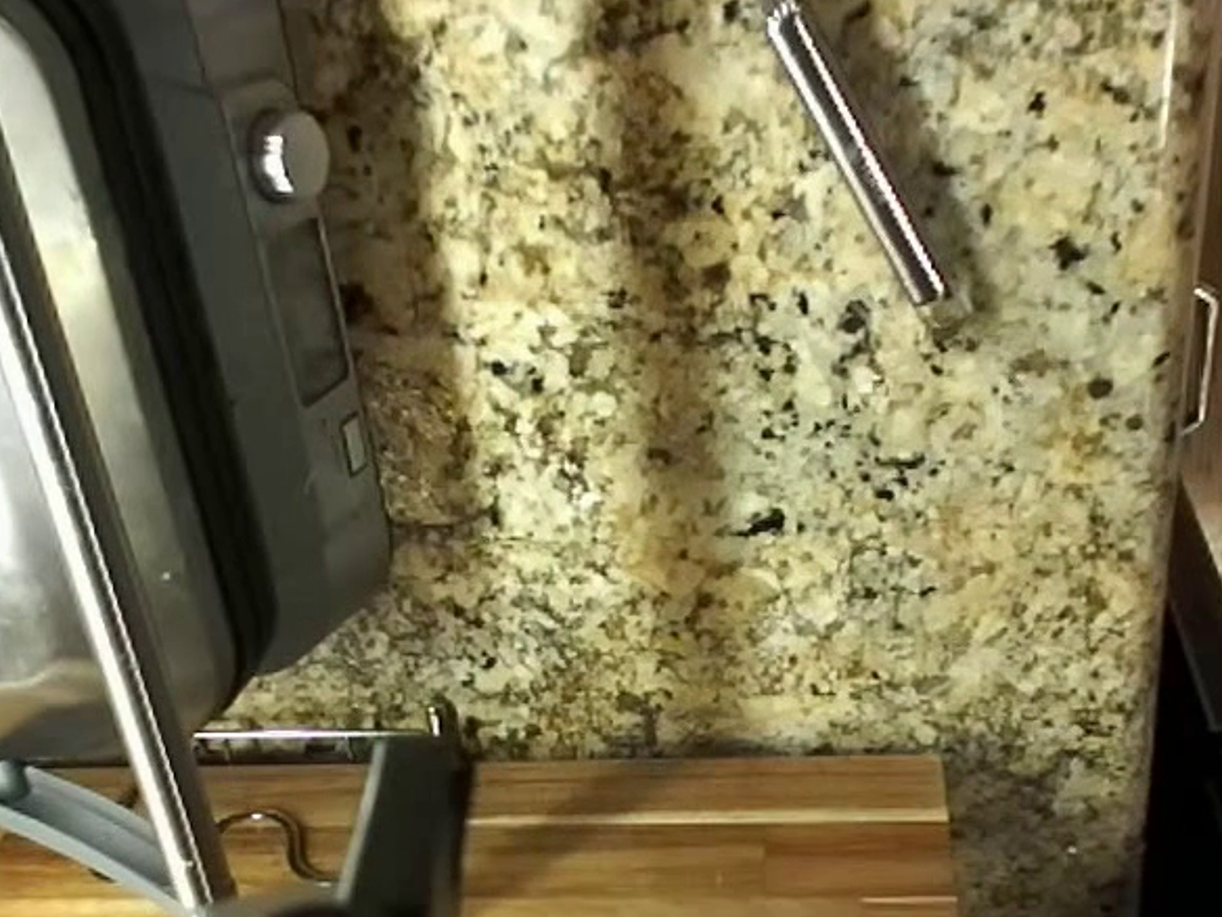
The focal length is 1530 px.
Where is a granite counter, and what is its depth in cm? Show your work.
Position in the image: (710, 379)
Opposite edges: (386, 490), (1166, 507)
Apparent size = sqrt((1166 - 386)^2 + (507 - 490)^2) = 780 px
Real size: about 32.7 cm
Depth = focal length * real size / apparent size = 1530 * 32.7 / 780 = 64.1 cm
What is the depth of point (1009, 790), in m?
0.717
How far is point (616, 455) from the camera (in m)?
0.647
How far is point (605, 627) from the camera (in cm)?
69.3
